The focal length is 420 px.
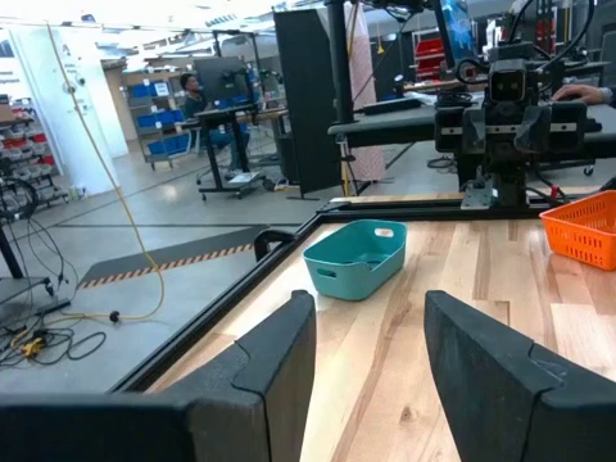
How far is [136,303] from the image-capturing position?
267.7 cm

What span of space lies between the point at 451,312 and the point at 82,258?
413.8 cm

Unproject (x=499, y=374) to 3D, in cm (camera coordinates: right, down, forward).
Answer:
(3.1, 2.3, 6.5)

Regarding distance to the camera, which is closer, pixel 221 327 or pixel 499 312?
pixel 499 312

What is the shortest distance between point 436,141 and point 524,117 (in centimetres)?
11.8

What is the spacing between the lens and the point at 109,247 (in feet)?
12.77

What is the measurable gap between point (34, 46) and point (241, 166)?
9.680 feet

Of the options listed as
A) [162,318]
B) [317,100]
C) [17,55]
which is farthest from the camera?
[17,55]

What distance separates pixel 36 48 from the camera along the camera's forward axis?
5328 mm

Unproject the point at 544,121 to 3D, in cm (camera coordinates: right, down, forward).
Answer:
(29.8, -13.8, 50.4)

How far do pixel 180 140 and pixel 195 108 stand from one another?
1.79 meters

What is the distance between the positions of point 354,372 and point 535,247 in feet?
1.18

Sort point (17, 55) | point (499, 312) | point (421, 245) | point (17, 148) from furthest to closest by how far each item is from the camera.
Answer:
point (17, 148)
point (17, 55)
point (421, 245)
point (499, 312)

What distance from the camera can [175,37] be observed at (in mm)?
5791

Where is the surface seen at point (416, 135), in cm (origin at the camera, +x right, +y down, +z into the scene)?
(29.5, -25.9, 111.3)

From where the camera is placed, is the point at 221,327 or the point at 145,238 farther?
the point at 145,238

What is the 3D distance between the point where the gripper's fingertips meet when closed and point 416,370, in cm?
32.8

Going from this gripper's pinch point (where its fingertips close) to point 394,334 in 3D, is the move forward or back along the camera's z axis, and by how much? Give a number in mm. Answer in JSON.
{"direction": "forward", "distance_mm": 355}

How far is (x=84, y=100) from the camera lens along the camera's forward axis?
5629 mm

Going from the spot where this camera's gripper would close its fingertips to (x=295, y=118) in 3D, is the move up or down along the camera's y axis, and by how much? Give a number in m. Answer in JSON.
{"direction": "up", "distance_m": 0.993}

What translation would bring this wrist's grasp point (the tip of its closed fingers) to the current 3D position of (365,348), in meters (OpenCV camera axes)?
(0.046, 0.108, 0.340)

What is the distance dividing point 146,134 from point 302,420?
22.308ft

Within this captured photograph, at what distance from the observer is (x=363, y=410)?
1.202 feet

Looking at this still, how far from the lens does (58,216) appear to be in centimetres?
530.4

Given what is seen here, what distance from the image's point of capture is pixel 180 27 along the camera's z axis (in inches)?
220.80

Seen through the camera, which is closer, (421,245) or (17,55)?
(421,245)

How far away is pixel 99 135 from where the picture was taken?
5838 millimetres
